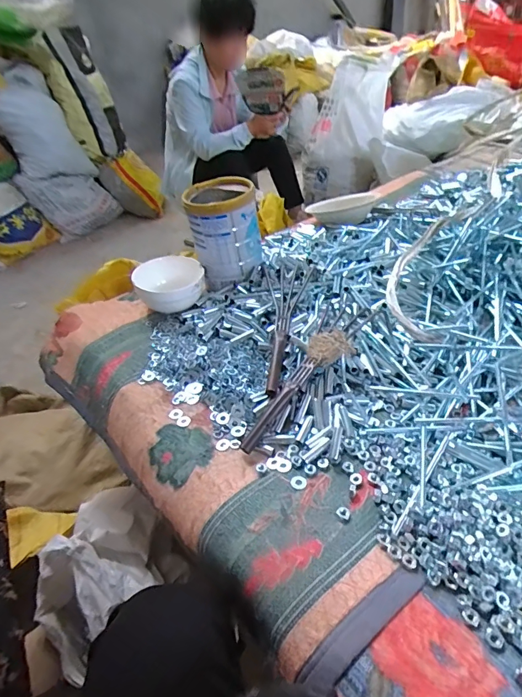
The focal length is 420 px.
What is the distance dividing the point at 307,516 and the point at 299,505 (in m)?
0.016

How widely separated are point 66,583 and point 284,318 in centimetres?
65.2

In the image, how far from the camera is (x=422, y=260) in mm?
770

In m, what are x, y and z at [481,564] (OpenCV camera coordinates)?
(0.210, 0.206, 0.398)

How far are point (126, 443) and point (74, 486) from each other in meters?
0.556

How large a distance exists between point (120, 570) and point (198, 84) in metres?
1.660

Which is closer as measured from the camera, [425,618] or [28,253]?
[425,618]

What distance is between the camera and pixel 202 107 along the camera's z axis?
1.644m

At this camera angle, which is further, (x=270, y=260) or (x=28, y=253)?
(x=28, y=253)

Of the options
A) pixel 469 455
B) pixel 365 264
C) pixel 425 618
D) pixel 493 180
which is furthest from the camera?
pixel 493 180

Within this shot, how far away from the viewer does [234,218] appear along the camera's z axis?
2.363ft

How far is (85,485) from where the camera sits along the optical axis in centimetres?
105.0

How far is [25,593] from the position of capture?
79.8cm

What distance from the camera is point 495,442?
50.0 cm

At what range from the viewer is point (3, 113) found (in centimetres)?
223.7

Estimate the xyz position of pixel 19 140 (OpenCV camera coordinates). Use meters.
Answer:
(-1.348, -1.163, 2.333)

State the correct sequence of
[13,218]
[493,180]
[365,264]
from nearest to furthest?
[365,264] < [493,180] < [13,218]

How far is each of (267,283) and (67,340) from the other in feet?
1.220

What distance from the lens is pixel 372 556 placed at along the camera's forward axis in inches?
16.68

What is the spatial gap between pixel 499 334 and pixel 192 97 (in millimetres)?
1525

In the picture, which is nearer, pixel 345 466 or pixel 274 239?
pixel 345 466

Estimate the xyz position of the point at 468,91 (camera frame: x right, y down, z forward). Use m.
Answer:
(0.874, -1.083, 1.762)

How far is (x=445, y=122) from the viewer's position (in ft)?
5.620
